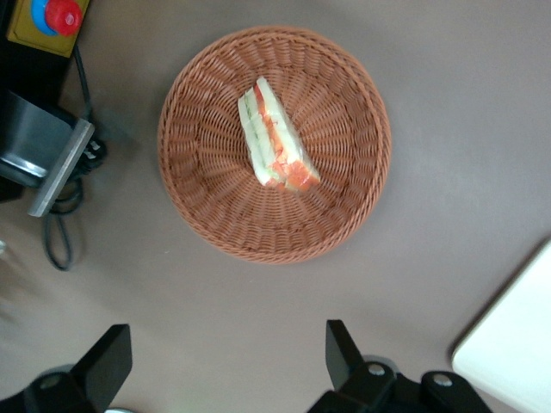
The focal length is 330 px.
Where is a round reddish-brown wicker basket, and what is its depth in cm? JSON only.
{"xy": [276, 236], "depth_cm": 47.2}
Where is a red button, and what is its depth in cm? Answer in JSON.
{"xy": [65, 17], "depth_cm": 38.7}
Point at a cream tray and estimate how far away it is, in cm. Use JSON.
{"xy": [516, 345], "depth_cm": 50.7}
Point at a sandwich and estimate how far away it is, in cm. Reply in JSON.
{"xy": [274, 138], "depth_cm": 36.4}
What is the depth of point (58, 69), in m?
0.442
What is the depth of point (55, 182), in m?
0.434
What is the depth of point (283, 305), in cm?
53.0
